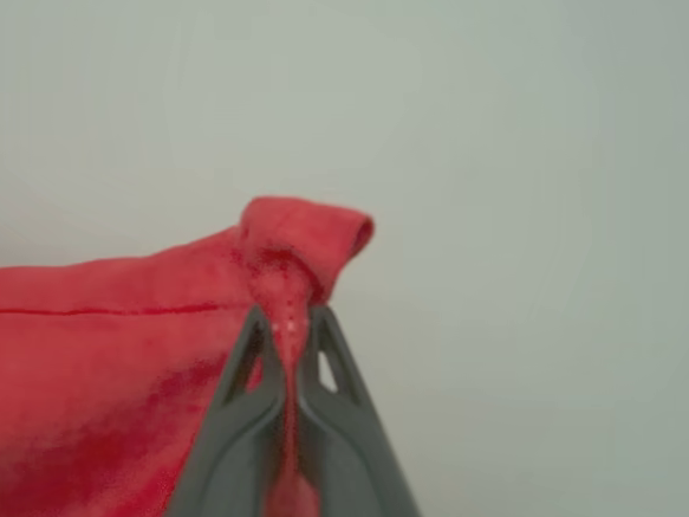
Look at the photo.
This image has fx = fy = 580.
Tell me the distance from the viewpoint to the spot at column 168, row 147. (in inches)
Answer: The spot at column 168, row 147 sits about 13.2 inches away.
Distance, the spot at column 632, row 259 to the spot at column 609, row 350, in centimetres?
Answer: That's roughly 5.0 centimetres.
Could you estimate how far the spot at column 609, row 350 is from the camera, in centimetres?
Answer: That's 32.1 centimetres.
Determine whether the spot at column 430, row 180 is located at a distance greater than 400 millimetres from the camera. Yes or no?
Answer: No
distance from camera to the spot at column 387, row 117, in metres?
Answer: About 0.316 metres from the camera.
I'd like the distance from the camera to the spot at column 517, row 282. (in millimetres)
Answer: 318 millimetres, roughly.
